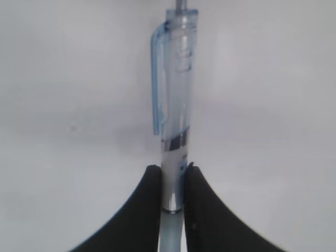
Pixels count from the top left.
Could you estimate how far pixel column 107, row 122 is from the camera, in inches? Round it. 6 in
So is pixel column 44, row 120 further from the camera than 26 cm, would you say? no
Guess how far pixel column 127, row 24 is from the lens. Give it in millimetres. 119 mm
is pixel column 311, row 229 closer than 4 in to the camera no
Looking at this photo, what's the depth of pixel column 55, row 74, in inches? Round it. 5 in
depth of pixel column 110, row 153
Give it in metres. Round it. 0.15 m
